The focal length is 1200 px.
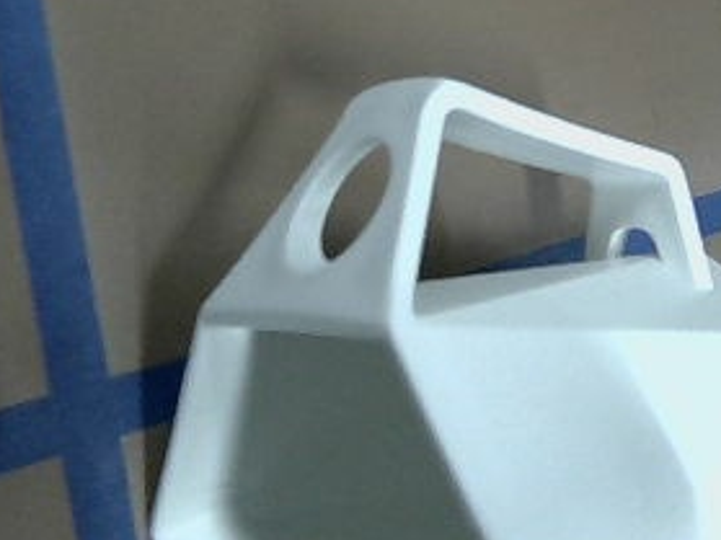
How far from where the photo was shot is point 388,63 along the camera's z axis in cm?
22.8

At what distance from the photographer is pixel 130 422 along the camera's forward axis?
20.5cm

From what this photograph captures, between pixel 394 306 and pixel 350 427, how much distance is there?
0.070ft

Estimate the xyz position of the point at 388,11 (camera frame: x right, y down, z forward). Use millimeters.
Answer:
(5, -50, 227)

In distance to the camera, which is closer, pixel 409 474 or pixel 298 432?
pixel 409 474

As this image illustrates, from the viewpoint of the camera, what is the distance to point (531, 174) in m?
0.25

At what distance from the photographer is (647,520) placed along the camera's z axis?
16.8cm

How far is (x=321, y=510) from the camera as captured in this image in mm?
183

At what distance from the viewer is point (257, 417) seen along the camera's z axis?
193 mm

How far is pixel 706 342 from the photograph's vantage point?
0.19 m

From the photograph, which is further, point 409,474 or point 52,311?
point 52,311

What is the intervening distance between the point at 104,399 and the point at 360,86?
7.3 cm

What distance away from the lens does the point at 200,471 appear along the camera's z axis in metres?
0.20

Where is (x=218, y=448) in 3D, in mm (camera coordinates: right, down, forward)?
(-23, 28, 200)

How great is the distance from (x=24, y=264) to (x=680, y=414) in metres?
0.10

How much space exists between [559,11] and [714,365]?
9.4cm

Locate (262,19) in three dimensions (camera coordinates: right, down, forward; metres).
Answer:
(-0.018, -0.045, 0.213)

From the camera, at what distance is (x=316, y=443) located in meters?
0.18

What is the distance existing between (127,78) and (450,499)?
9.1 cm

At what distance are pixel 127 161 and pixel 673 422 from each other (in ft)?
0.32
